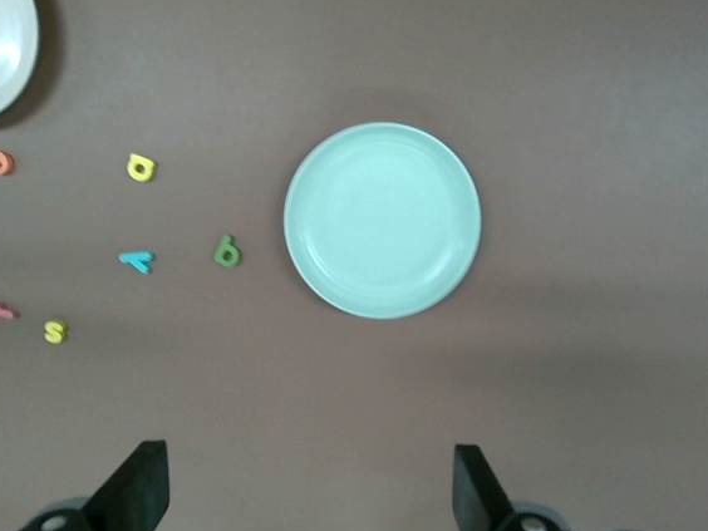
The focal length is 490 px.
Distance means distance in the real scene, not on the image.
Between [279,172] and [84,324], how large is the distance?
0.948ft

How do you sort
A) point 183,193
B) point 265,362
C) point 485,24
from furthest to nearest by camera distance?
1. point 265,362
2. point 183,193
3. point 485,24

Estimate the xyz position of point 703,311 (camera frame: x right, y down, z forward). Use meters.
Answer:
(0.380, 0.051, 0.528)

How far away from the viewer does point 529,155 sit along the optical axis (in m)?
0.503

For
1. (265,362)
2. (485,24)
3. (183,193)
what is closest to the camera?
(485,24)

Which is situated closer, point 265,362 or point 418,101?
point 418,101

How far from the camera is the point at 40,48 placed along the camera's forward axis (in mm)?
497

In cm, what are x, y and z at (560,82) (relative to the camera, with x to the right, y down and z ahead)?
(20.6, -18.3, 48.9)

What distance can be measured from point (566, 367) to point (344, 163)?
1.095ft

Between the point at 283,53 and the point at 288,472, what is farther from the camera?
the point at 288,472

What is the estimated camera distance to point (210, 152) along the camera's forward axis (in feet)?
1.681

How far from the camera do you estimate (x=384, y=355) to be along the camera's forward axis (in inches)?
21.60

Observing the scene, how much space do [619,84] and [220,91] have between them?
1.318 feet

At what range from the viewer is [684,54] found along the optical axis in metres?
0.481

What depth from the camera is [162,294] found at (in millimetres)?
544

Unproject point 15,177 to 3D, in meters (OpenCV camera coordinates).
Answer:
(-0.370, -0.096, 0.523)

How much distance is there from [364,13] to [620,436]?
54.2 cm

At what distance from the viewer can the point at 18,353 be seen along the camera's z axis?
1.846 ft

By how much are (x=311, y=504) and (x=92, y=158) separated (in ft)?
1.554

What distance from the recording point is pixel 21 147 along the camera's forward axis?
516mm

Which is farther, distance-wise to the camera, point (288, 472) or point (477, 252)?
point (288, 472)

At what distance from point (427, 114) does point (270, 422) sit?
388 mm

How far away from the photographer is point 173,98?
0.503m
